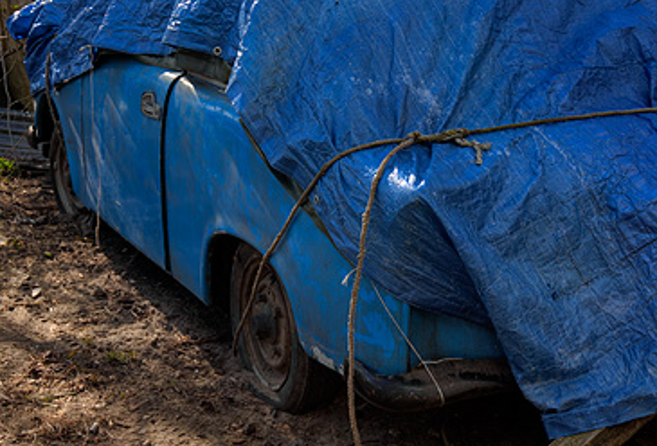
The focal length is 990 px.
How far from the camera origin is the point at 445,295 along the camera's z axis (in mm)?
3140

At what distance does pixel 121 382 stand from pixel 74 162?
1733 millimetres

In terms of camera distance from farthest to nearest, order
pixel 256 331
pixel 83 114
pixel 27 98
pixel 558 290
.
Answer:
pixel 27 98 > pixel 83 114 > pixel 256 331 > pixel 558 290

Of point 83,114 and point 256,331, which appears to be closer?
point 256,331

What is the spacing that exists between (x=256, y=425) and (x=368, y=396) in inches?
32.3

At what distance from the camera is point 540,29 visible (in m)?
3.59

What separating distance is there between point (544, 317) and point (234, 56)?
65.6 inches

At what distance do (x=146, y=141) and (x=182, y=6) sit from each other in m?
0.66

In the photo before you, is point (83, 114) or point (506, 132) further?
point (83, 114)

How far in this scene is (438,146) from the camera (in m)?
3.26

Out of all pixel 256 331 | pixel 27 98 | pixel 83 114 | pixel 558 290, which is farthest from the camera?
pixel 27 98

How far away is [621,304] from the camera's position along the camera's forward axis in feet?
10.2

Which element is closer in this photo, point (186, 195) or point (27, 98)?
point (186, 195)

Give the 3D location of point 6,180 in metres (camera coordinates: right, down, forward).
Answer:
(-2.26, -0.30, 7.03)

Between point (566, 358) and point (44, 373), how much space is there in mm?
2417

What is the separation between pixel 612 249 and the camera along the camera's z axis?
123 inches

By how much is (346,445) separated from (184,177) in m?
1.33

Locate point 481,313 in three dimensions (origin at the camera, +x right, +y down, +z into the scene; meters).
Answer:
(0.49, 0.29, 3.17)

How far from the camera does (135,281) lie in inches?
214

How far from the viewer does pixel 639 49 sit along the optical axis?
3712 mm

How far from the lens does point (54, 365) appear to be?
4.49 metres

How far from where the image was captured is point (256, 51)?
3.72 metres

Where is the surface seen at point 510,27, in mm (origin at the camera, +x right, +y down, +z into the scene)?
(662, -711, 3553)
